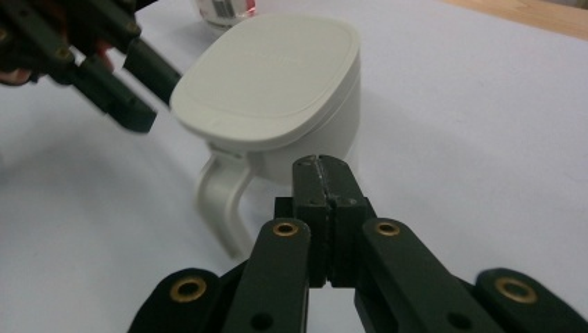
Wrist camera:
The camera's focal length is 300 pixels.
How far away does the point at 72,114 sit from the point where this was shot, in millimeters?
338
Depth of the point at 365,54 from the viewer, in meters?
0.317
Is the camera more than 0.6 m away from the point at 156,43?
no
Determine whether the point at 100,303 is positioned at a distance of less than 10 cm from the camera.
no
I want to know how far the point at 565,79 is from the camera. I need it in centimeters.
25.0
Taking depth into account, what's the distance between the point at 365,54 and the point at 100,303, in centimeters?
31.6
